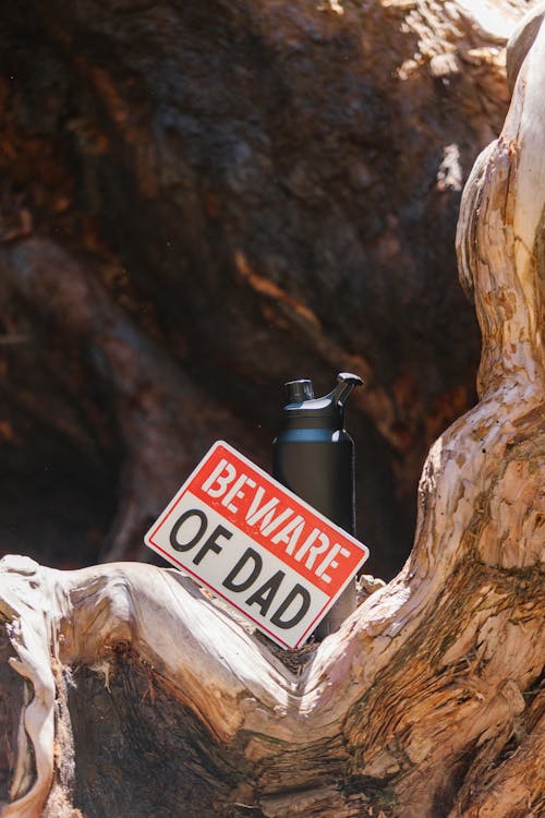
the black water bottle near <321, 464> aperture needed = 0.09 m.
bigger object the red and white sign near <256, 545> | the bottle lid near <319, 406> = The red and white sign.
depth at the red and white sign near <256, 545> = 1.46 m.
